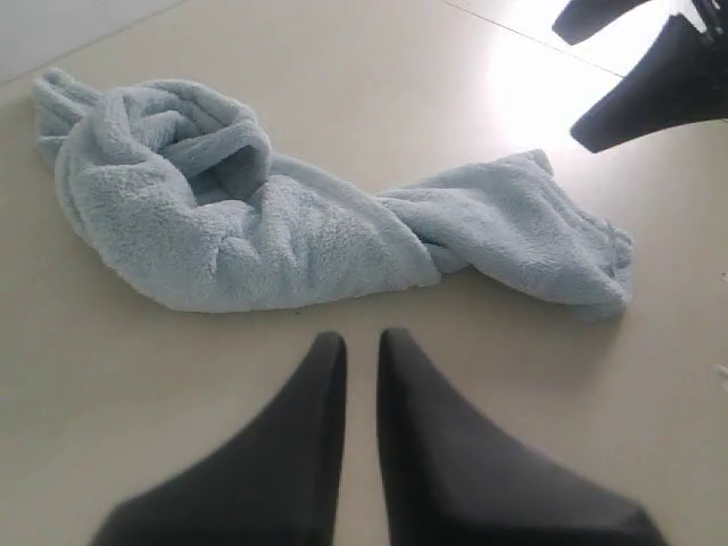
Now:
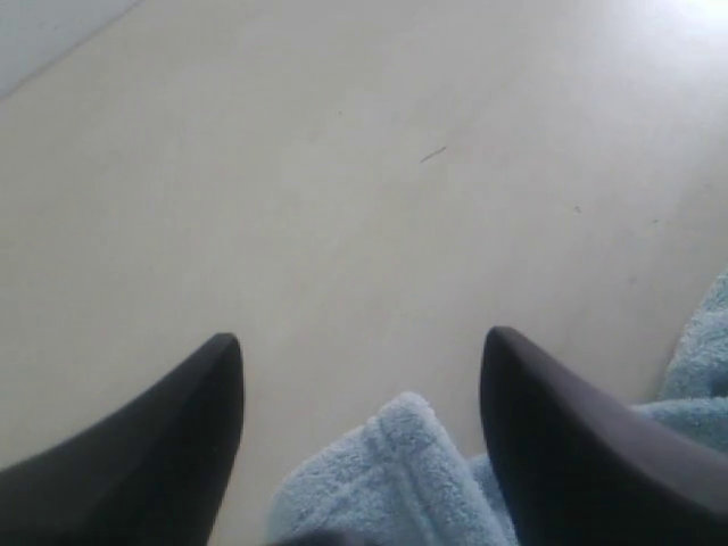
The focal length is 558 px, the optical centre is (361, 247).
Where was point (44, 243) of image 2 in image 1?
out of view
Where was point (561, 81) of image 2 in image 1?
[346, 144]
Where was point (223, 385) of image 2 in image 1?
on the gripper
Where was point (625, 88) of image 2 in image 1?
[382, 152]
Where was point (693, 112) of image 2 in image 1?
[418, 168]
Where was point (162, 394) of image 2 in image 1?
on the gripper
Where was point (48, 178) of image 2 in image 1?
out of view
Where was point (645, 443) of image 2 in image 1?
on the gripper
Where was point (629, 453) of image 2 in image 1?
on the gripper
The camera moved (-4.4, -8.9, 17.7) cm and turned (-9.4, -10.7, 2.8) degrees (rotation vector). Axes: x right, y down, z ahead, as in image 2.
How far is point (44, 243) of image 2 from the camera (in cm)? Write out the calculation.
Same point in image 1: out of view, so can't triangulate
Estimated depth ≈ 28.2 cm
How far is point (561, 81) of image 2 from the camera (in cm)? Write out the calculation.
Same point in image 1: (346, 144)
Lens distortion: small
Corrected for the turn = (346, 144) rotated by (9.4, 10.7, -2.8) degrees = (445, 42)
Shift in x = 445 − 561 = -116 px
Pixels from centre = 445 − 361 = 84 px
Depth = (focal length × move right − pixels from centre × move ahead) ÷ shift = (558 × (-4.4) − 84 × 17.7) ÷ (-116) = (-2455.2 − 1486.8) ÷ (-116) = -3942 ÷ (-116) = 34.0 cm
